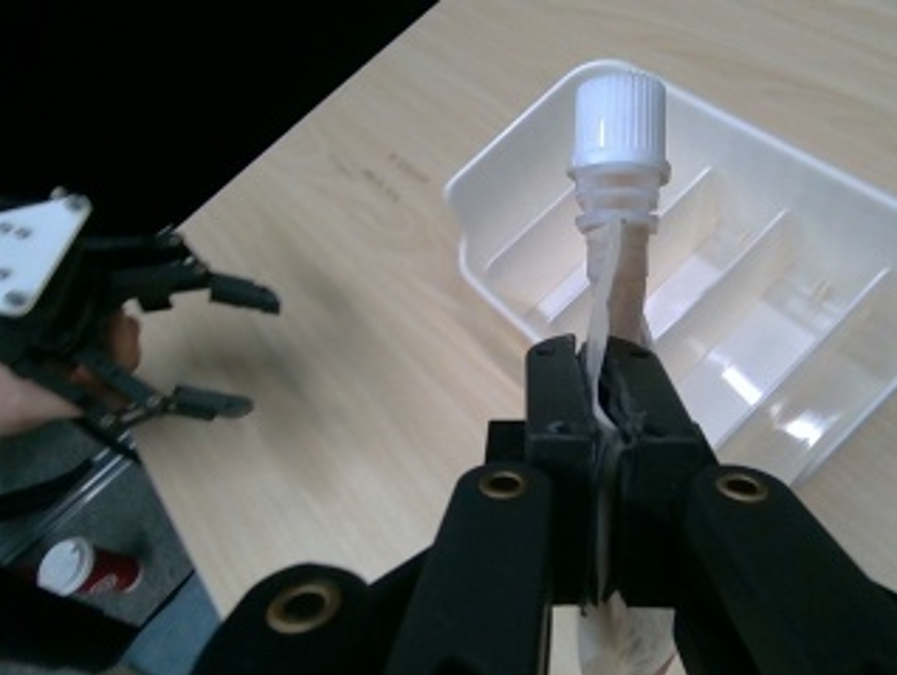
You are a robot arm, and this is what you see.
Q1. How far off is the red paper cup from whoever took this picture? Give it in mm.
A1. 1011 mm

